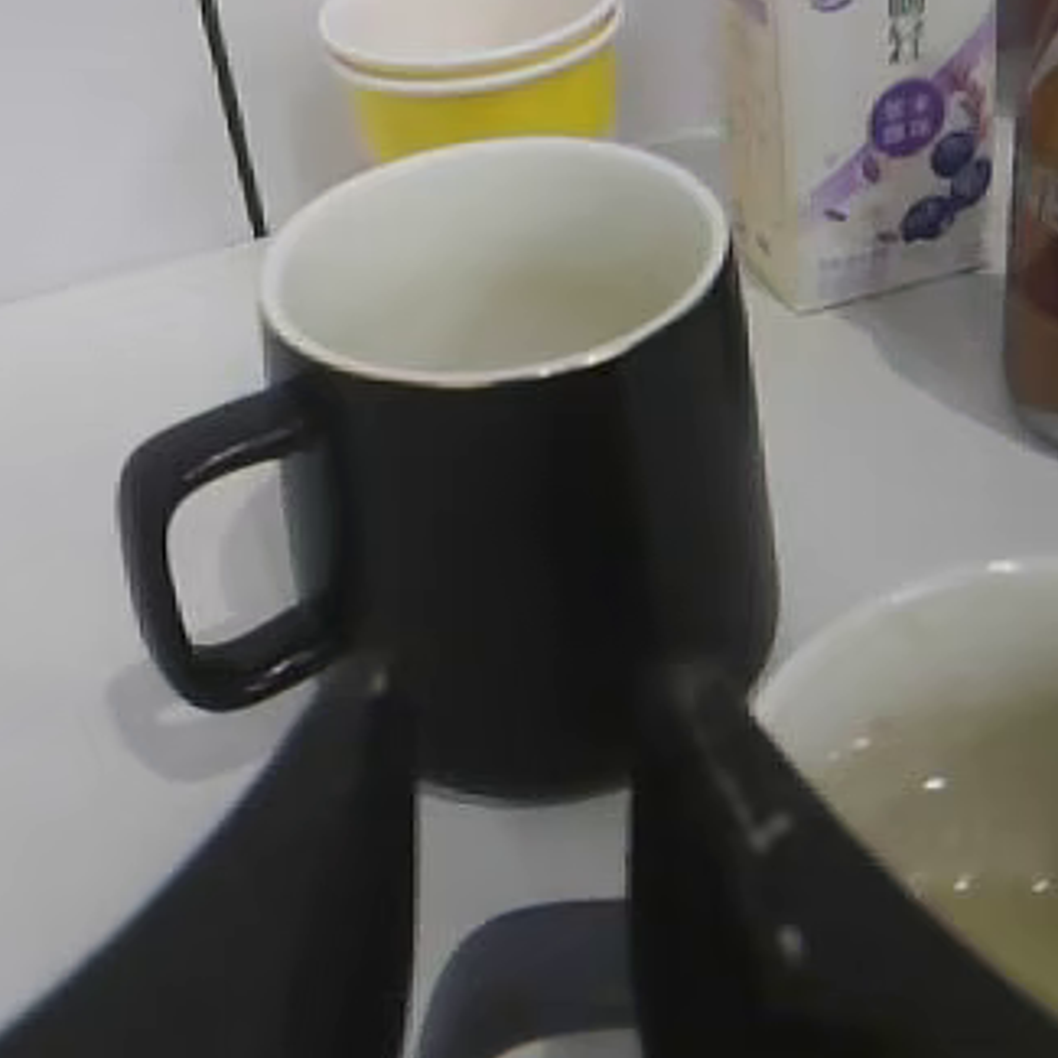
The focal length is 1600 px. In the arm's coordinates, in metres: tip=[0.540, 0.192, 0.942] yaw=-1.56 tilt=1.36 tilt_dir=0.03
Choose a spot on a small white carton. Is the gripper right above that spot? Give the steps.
Small white carton: at (854, 30)
Where the gripper would land: below the picture
Error right in the picture ≈ 0.076 m
Error up in the picture ≈ 0.267 m
Picture right, in the arm's axes = (cos(yaw), sin(yaw)) = (cos(-1.56), sin(-1.56)) = (0.011, -1.000)
Picture up, in the arm's axes = (-sin(yaw), cos(yaw)) = (1.000, 0.011)
Move = error right · picture right + error up · picture up = 0.076 · (0.011, -1.000) + 0.267 · (1.000, 0.011) = (0.268, -0.073) m
Target = tip + move = (0.540, 0.192) + (0.268, -0.073) = (0.808, 0.119) m
Distance to move = √(0.268² + (-0.073)²) = 0.278 m
Lined up (within 0.02 m)? 0.278 ≥ 0.02, so no
